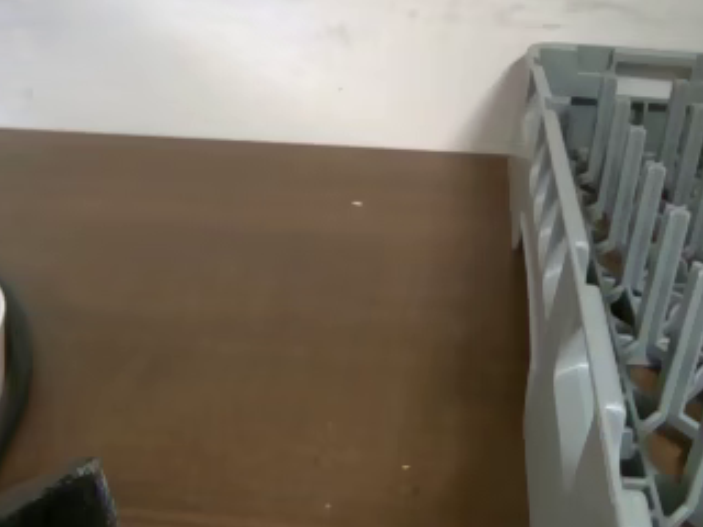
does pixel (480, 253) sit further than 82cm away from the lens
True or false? false
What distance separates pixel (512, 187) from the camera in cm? about 53.9cm
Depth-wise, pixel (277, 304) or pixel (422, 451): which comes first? pixel (422, 451)
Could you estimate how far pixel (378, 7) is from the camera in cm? about 55.9cm
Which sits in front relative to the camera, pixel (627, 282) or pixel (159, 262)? pixel (627, 282)
